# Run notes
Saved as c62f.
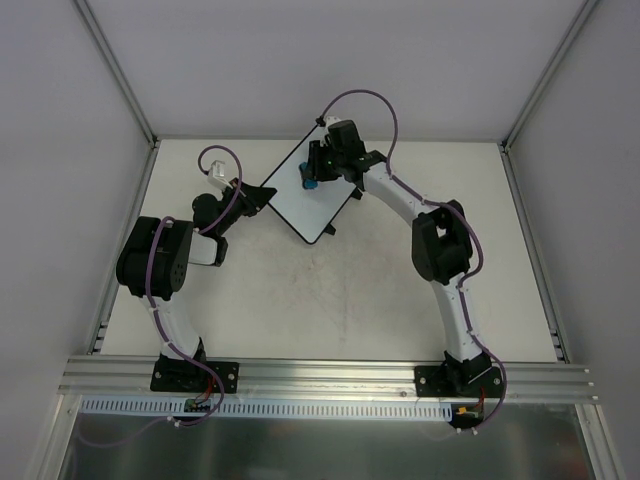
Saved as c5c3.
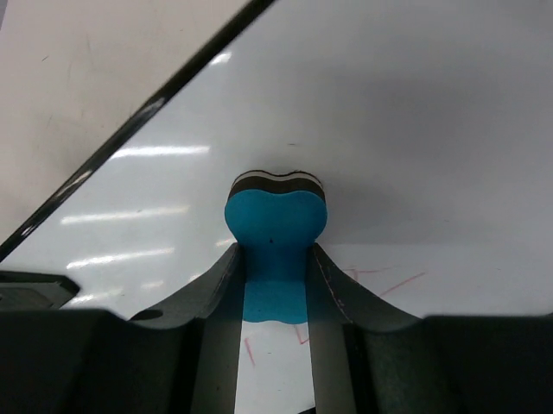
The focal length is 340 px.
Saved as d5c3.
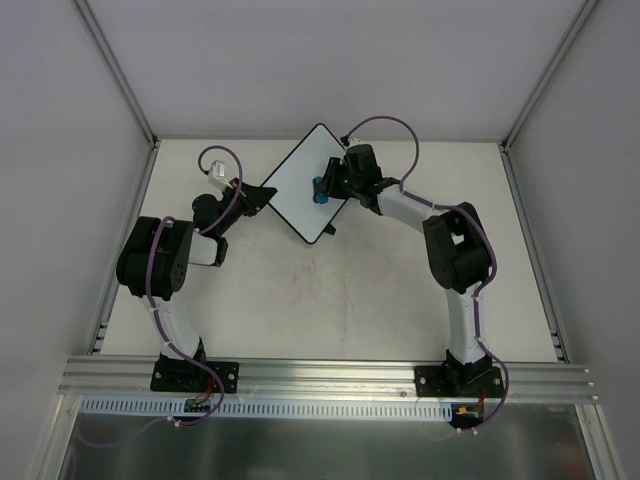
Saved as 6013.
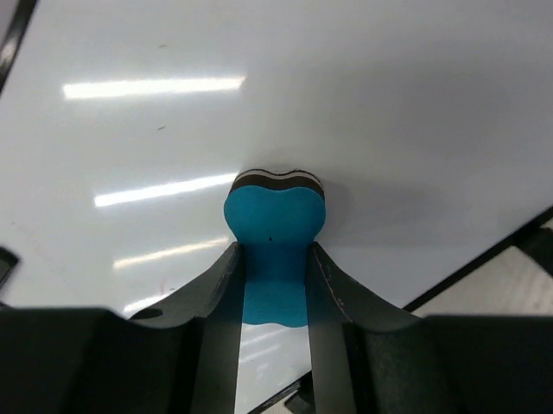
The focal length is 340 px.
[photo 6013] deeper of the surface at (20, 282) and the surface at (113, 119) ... the surface at (20, 282)
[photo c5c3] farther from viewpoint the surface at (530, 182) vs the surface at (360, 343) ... the surface at (530, 182)
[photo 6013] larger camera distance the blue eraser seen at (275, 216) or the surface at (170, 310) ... the blue eraser seen at (275, 216)
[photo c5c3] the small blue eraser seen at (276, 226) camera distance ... 133 mm
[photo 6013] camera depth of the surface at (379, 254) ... 161 mm
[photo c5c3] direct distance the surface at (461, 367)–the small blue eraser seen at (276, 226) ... 103 mm
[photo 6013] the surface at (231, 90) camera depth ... 130 mm
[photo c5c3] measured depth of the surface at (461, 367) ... 32 mm
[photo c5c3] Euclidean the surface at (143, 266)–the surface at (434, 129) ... 147 mm
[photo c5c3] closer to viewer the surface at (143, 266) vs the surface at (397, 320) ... the surface at (397, 320)
